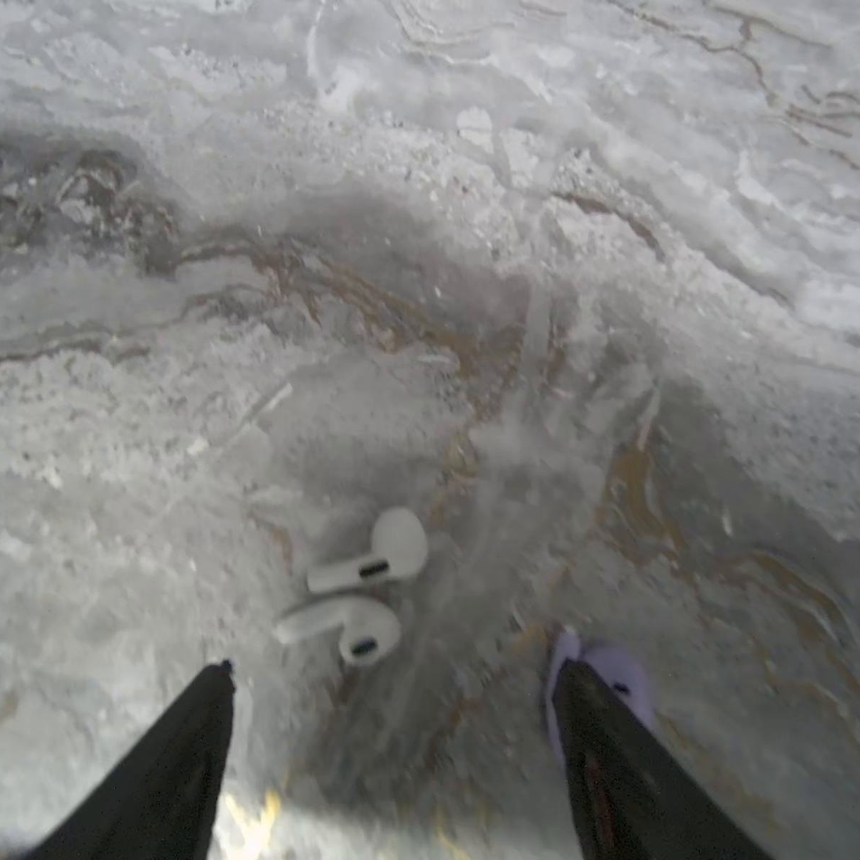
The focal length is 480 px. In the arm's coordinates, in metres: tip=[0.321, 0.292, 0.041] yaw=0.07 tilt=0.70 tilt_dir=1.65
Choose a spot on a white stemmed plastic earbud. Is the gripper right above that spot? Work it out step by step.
White stemmed plastic earbud: pixel (370, 637)
Spot straight below the gripper: (391, 654)
Gap right in the picture ~ -0.005 m
Gap up in the picture ~ 0.004 m
Picture right, in the arm's axes = (cos(yaw), sin(yaw)) = (cos(0.07), sin(0.07)) = (0.998, 0.070)
Picture up, in the arm's axes = (-sin(yaw), cos(yaw)) = (-0.070, 0.998)
Move = gap right * picture right + gap up * picture up = -0.005 * (0.998, 0.070) + 0.004 * (-0.070, 0.998) = (-0.005, 0.004) m
Target = tip + move = (0.321, 0.292) + (-0.005, 0.004) = (0.316, 0.296) m
Distance to move = sqrt((-0.005)**2 + 0.004**2) = 0.006 m
Lined up (within 0.02 m)? 0.006 < 0.02, so yes
